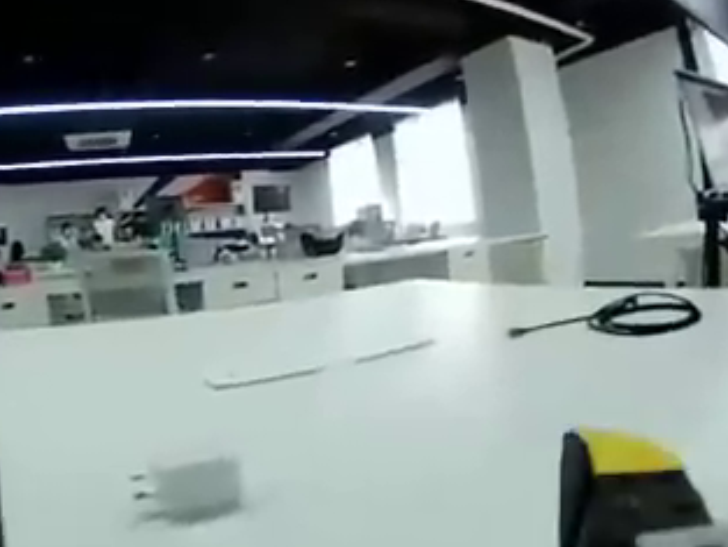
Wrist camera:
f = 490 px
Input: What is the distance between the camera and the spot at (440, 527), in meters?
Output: Looks like 0.23 meters.
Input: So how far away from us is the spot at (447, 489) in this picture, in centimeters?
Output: 27 centimeters from the camera.
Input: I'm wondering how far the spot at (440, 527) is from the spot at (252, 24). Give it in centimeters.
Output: 410 centimeters or so.
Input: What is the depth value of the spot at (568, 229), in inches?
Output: It's 180 inches away.
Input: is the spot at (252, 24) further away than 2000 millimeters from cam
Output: yep
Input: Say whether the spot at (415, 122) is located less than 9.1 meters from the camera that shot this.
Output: yep
